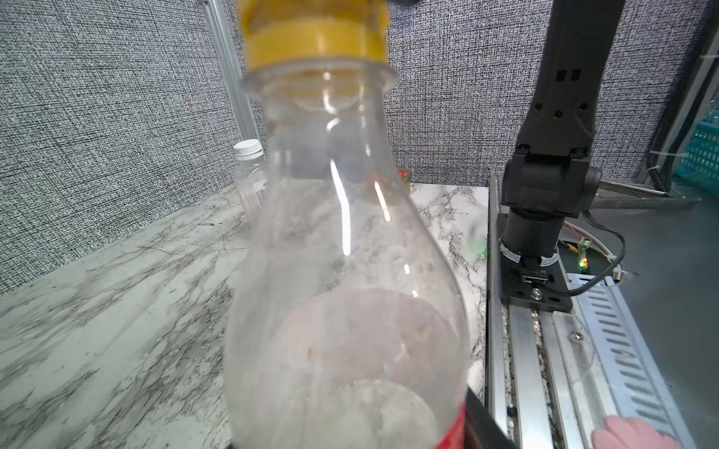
Question: How far off is pixel (487, 53) from whoever took this picture?
Answer: 50 cm

Question: Any idea how far pixel (636, 426) is from pixel (121, 292)?
Answer: 57 cm

Question: What distance is pixel (531, 169) from the camera at?
Answer: 27 cm

Question: How far off is pixel (121, 292) from whoever took this picture?
Answer: 37 cm

Question: Less than 44 cm between the lens and pixel (605, 329)? Answer yes or no.
Answer: yes

Question: how far away is pixel (605, 329) from pixel (158, 259)
Answer: 63 cm

Question: What distance separates pixel (487, 53) from pixel (515, 34)?
Answer: 5 cm

Question: Does pixel (636, 426) or pixel (515, 34) sit farther from the camera?
Answer: pixel (515, 34)

